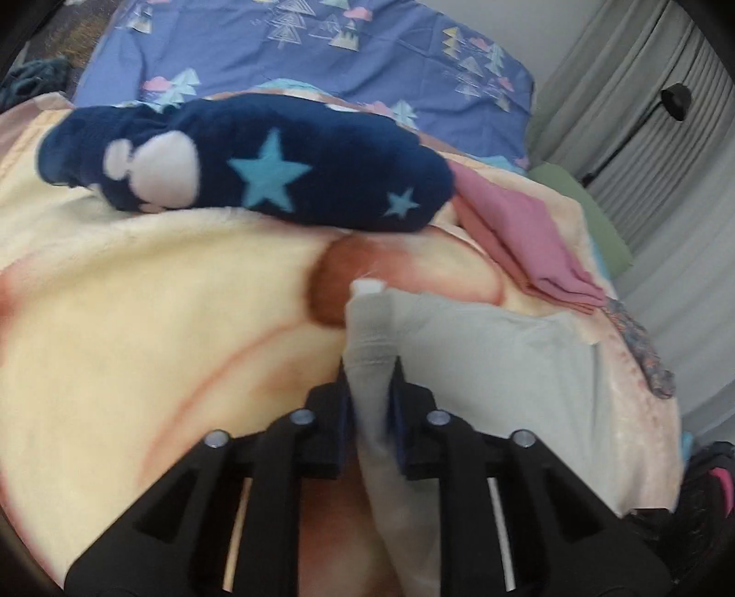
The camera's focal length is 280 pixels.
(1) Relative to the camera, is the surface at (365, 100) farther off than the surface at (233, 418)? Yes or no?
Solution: Yes
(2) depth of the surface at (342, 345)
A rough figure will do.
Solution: 5 in
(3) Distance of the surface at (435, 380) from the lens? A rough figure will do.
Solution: 5 in
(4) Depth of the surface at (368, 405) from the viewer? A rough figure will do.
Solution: 4 in
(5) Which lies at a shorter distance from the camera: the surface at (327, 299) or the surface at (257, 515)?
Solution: The surface at (257, 515)
